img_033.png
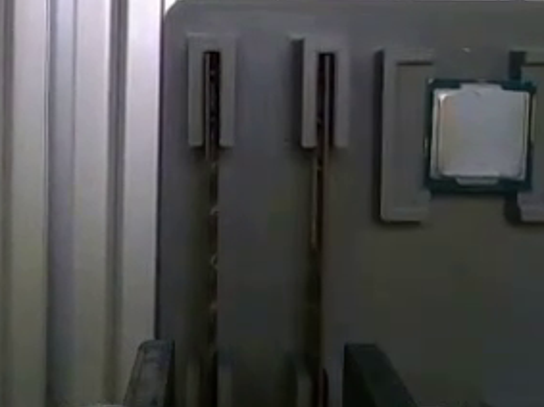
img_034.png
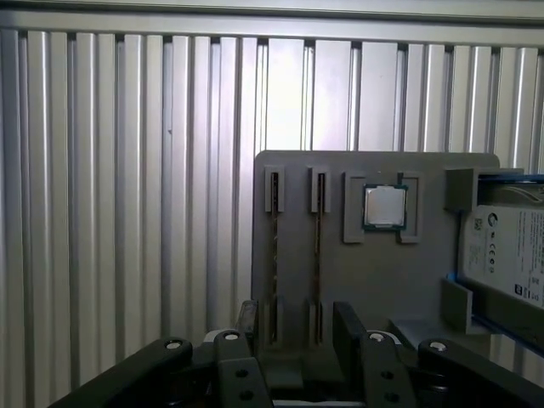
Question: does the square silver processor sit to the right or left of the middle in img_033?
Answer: Right

